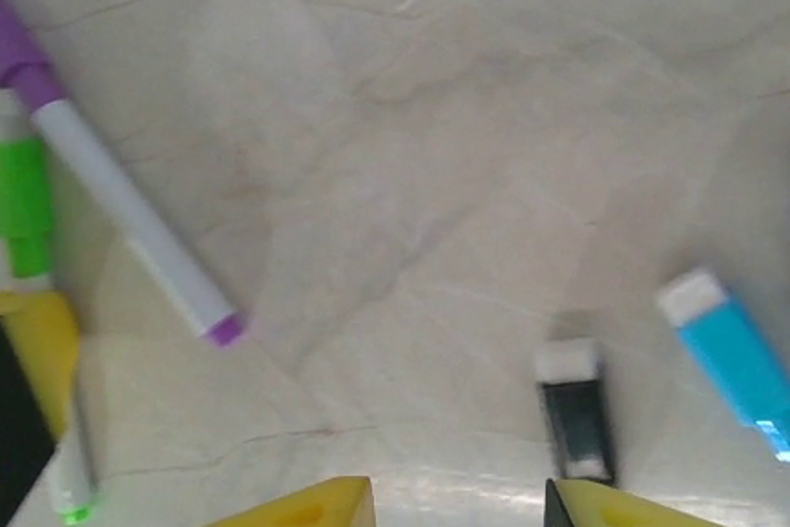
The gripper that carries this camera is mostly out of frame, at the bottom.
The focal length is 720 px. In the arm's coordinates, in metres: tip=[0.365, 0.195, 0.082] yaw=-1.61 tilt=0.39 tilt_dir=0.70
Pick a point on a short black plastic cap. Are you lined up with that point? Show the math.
Short black plastic cap: pixel (577, 413)
Going straight down, the gripper lands at: (542, 353)
Offset right in the image: about 0.008 m
Offset up in the image: about -0.010 m
Image right, in the arm's axes = (cos(yaw), sin(yaw)) = (cos(-1.61), sin(-1.61)) = (-0.039, -0.999)
Image up, in the arm's axes = (-sin(yaw), cos(yaw)) = (0.999, -0.039)
Move = offset right * image right + offset up * image up = 0.008 * (-0.039, -0.999) + (-0.010) * (0.999, -0.039) = (-0.010, -0.008) m
Goal = tip + move = (0.365, 0.195) + (-0.010, -0.008) = (0.355, 0.187) m
Length of the move = sqrt((-0.010)^2 + (-0.008)^2) = 0.013 m
Lined up (within 0.02 m)? 0.013 < 0.02, so yes
